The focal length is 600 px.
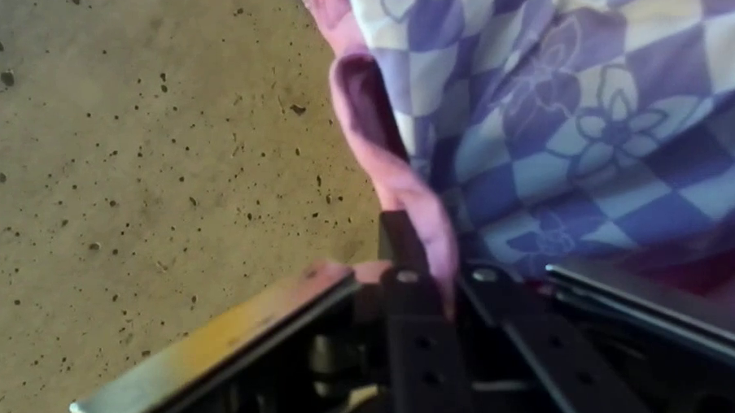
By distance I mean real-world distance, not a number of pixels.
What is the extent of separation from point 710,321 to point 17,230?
29.6cm

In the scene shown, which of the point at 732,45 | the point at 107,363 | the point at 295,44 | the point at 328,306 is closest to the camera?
the point at 328,306

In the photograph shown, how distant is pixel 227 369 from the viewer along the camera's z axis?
0.10 metres

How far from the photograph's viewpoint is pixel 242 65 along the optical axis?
360mm

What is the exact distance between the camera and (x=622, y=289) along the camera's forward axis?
123 millimetres

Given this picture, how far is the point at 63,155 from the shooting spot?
0.981ft

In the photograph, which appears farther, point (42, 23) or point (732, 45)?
point (42, 23)

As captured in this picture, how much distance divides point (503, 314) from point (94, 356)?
0.28 metres

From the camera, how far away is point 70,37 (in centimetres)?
29.6

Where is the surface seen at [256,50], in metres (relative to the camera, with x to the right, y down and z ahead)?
(-0.069, -0.097, 0.365)

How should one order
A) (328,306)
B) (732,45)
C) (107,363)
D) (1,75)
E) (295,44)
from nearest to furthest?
(328,306), (732,45), (1,75), (107,363), (295,44)

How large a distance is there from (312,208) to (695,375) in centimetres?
30.9

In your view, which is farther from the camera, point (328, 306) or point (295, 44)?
point (295, 44)

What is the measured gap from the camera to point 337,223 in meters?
0.42

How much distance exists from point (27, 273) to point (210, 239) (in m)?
0.10

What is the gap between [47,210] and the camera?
29.7 centimetres

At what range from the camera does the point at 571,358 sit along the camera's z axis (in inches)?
3.76

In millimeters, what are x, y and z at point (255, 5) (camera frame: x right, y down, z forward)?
(-69, -124, 361)

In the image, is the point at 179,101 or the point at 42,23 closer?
the point at 42,23

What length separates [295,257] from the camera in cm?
40.0

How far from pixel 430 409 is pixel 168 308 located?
0.29 m

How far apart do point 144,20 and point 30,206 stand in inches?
4.62

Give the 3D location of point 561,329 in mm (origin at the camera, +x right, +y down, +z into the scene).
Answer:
(32, 21, 104)
